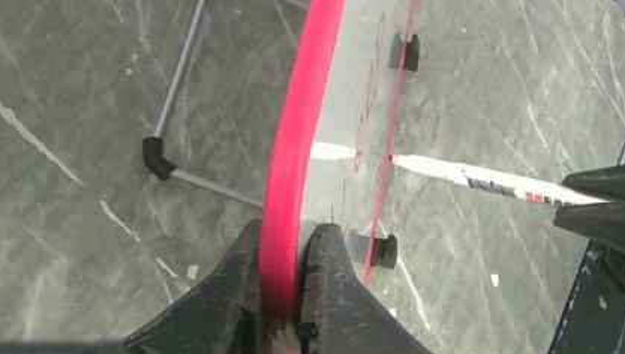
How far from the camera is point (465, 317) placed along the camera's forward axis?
464 mm

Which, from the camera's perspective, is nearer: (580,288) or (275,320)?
(275,320)

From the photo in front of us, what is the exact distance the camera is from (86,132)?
341 mm

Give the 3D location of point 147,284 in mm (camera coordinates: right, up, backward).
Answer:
(-85, -55, -338)

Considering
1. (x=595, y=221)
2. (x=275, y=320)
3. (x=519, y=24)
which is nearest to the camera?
(x=275, y=320)

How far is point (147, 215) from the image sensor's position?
34.8 cm

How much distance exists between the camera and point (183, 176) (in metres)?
0.362

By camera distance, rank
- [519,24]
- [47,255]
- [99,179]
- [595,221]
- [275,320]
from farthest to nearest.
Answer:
[519,24], [99,179], [47,255], [595,221], [275,320]

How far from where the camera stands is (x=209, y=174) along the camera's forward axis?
1.229 feet

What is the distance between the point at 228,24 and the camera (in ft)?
1.347

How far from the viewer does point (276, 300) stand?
10.9 centimetres

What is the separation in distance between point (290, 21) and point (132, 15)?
11.1 cm

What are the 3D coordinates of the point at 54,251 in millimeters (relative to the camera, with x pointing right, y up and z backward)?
(-125, -36, -317)

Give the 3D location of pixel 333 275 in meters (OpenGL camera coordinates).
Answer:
(0.004, -0.016, -0.107)

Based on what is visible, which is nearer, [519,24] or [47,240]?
[47,240]

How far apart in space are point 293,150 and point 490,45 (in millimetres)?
501

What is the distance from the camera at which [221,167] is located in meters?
0.380

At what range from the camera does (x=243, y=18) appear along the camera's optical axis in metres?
0.418

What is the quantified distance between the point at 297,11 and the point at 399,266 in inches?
7.45

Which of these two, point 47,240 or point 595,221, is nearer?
point 595,221

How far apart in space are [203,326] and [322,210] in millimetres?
58

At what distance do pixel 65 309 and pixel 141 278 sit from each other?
0.133ft

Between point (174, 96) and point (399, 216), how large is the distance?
0.178 metres
